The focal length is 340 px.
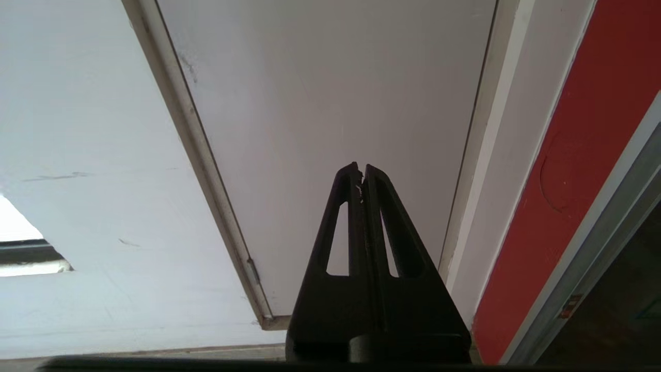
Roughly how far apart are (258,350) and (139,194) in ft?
2.33

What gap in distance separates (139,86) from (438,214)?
647 millimetres

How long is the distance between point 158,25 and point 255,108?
0.19 meters

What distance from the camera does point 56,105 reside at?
1.831 ft

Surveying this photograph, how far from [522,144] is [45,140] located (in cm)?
86.0

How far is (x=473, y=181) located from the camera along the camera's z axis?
709mm

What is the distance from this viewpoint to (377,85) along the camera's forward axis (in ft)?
1.89

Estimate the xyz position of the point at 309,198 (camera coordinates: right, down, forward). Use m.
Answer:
(-0.044, 0.019, 0.737)

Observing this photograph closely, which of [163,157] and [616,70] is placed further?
[163,157]

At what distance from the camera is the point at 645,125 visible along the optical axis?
1.320ft

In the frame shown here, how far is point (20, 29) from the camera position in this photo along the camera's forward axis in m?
0.48

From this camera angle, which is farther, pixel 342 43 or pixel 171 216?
pixel 171 216

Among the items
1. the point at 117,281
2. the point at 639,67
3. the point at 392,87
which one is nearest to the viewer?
the point at 639,67

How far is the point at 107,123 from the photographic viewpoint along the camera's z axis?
0.58 metres

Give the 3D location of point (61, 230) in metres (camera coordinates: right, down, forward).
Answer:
(-0.605, 0.094, 0.756)

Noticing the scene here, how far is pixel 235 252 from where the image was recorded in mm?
839

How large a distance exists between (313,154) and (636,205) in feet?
1.68

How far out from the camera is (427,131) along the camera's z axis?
63.5cm

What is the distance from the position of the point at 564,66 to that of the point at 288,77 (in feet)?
1.43

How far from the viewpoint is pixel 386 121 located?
619 mm

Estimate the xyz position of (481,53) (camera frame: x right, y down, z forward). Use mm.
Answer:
(246, -220, 544)

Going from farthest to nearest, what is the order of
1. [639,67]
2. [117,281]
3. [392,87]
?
[117,281] > [392,87] > [639,67]

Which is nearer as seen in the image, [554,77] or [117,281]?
[554,77]
